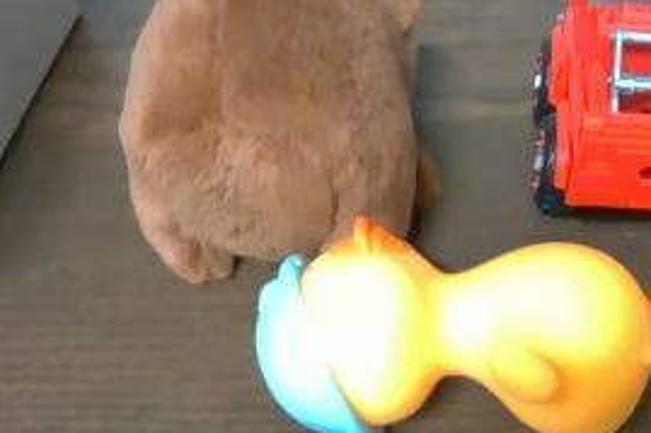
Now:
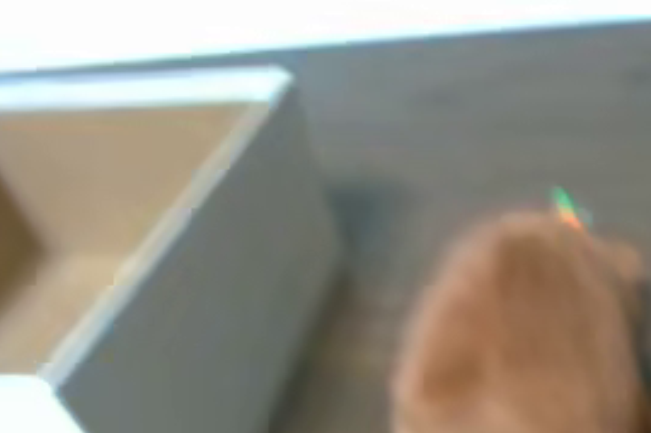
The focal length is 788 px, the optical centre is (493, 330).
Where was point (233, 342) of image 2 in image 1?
out of view
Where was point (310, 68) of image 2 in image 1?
out of view
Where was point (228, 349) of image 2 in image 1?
out of view
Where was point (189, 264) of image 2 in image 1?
out of view
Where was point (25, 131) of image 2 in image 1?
out of view
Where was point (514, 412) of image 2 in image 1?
[259, 155]
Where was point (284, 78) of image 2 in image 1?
out of view
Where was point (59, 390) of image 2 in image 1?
out of view
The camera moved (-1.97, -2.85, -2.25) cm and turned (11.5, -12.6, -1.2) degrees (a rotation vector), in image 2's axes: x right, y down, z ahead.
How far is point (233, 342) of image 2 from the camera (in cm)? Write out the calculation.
Match in image 1: out of view, so can't triangulate
Depth by eye ≈ 30.5 cm
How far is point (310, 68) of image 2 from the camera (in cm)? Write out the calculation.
Match in image 1: out of view, so can't triangulate
Depth by eye ≈ 58.0 cm
